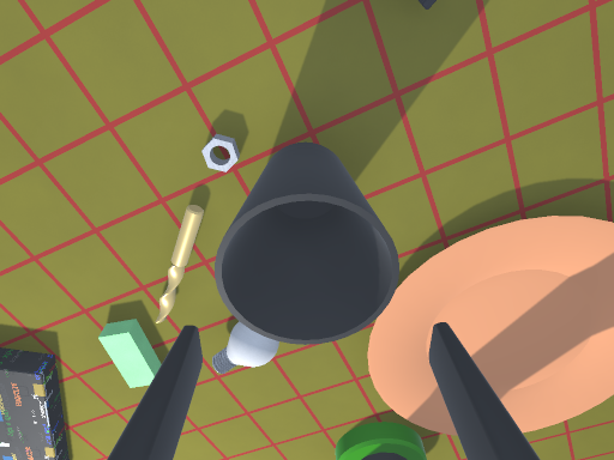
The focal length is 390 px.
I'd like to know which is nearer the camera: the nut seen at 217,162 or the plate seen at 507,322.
the nut
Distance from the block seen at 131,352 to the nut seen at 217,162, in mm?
about 177 mm
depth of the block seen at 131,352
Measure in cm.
about 31.4 cm
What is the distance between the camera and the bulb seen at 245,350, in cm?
about 28.6 cm
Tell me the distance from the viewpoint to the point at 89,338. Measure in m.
about 0.326 m
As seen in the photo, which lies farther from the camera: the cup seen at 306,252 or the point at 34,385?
the point at 34,385
